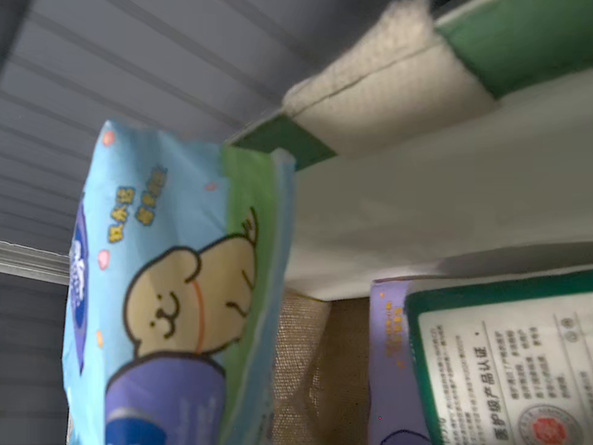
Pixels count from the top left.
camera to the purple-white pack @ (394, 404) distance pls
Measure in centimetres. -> Depth: 26.3 centimetres.
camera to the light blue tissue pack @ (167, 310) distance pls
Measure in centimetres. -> Depth: 7.3 centimetres.
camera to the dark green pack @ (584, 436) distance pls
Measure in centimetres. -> Depth: 17.4 centimetres.
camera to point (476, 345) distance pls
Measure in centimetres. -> Depth: 18.9 centimetres.
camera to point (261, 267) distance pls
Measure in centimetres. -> Depth: 9.0 centimetres.
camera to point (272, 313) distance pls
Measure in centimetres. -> Depth: 9.2 centimetres.
